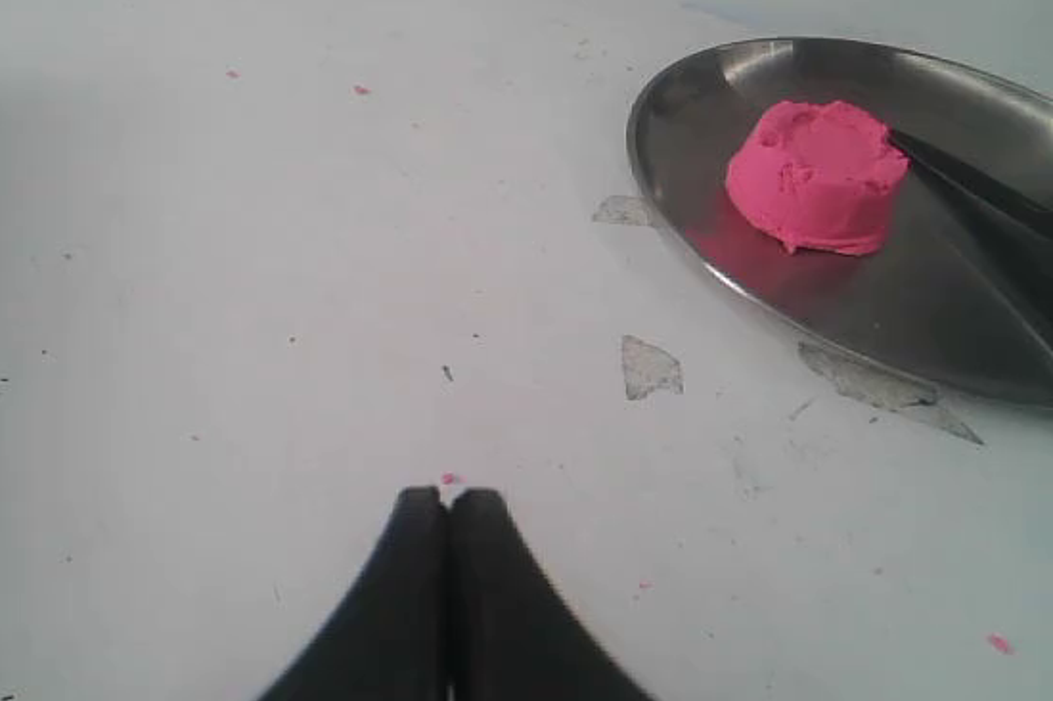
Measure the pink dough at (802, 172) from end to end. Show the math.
Real size ≈ 6.1 cm
Opposite edges: (739, 152), (892, 201)
Size in the image = √((892 - 739)² + (201 - 152)²) = 161 px
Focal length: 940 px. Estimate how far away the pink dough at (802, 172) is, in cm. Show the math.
Depth = focal length · real size / size in the image = 940 · 6.1 / 161 = 35.6 cm
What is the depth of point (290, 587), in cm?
25.0
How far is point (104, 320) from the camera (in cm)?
31.7
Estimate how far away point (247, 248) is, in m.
0.353
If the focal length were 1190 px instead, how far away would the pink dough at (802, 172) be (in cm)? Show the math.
Depth = focal length · real size / size in the image = 1190 · 6.1 / 161 = 45.1 cm
